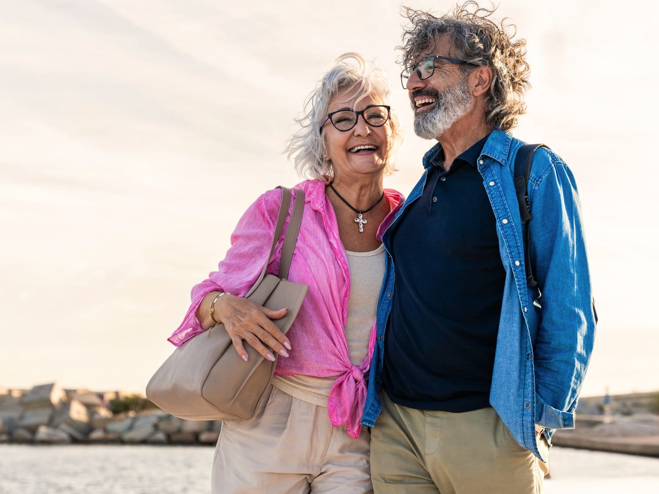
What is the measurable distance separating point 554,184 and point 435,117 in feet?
1.80

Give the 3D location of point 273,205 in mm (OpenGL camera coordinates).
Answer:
(-201, 148, -2734)

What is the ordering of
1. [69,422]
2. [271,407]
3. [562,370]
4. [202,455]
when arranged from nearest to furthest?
[562,370]
[271,407]
[202,455]
[69,422]

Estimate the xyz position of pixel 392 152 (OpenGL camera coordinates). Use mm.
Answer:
(247, 375, -2980)

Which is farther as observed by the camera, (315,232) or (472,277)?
(315,232)

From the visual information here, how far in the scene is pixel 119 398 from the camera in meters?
22.1

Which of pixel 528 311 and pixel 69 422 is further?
pixel 69 422

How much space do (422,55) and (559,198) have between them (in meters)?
0.83

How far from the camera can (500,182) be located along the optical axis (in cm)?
225

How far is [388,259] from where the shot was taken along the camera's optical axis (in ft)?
8.68

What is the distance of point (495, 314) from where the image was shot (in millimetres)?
2231

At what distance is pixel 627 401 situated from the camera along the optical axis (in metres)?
24.1

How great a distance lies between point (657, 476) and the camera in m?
8.78

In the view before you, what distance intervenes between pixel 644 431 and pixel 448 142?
15616 mm

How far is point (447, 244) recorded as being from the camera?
2.31 metres

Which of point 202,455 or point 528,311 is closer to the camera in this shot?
point 528,311

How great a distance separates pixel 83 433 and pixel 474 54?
18.8 metres

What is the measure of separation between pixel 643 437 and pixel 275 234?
15.1 m

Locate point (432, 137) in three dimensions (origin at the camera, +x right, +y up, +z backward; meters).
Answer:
(0.35, 0.37, -2.55)

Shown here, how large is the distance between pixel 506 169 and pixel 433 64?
0.53 meters

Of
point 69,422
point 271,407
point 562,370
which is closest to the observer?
point 562,370

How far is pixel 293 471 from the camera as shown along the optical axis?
254 centimetres

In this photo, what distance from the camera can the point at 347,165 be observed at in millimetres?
2837
